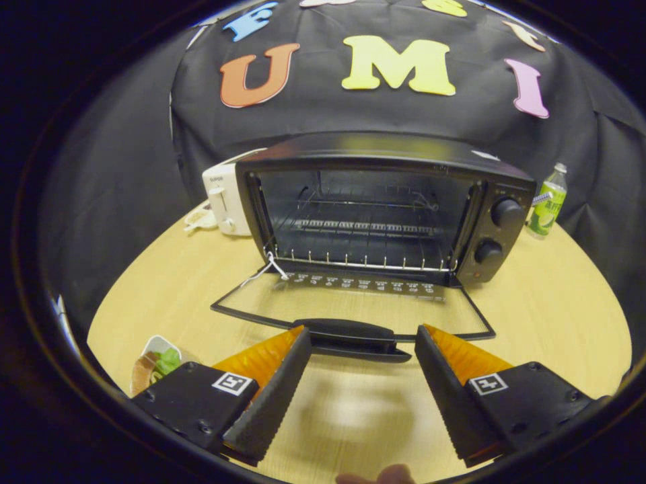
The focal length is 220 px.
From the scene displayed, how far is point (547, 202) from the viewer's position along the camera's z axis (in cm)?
26.2

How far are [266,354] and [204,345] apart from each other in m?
0.20

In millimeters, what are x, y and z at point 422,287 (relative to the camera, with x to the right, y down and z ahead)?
(134, 73, 269)

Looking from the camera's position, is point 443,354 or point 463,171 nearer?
point 443,354

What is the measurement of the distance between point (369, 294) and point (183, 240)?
466mm

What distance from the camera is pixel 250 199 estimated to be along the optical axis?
262mm

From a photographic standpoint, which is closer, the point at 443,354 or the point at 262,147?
the point at 443,354

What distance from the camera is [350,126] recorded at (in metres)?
0.57

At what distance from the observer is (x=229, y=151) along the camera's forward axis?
0.67m

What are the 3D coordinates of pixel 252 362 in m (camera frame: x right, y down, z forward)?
(-0.042, 0.073, 0.094)

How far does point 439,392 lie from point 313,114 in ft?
2.45

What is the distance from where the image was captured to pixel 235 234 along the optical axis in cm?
43.9

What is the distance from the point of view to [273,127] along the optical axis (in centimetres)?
60.7

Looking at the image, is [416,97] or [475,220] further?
[416,97]

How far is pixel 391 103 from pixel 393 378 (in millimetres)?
751

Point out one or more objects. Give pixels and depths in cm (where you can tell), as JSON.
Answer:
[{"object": "white toaster", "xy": [226, 198], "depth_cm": 38.3}, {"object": "round pale wooden counter", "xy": [534, 316], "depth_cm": 17.6}, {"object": "black toaster oven", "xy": [386, 209]}, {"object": "small green-labelled plastic bottle", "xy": [548, 206], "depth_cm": 26.4}]

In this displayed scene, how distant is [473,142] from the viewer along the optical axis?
504mm

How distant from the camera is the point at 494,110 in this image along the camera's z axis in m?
0.41
